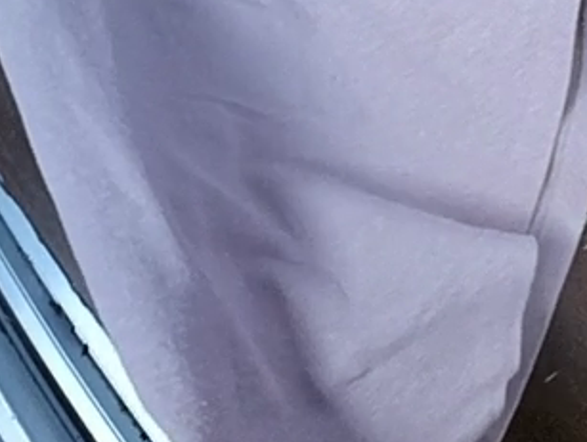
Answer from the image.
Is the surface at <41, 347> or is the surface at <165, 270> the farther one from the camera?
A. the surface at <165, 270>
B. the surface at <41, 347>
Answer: B. the surface at <41, 347>
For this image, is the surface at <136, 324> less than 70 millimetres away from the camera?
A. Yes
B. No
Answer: B. No
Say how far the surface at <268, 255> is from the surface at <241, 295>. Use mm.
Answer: 11 millimetres
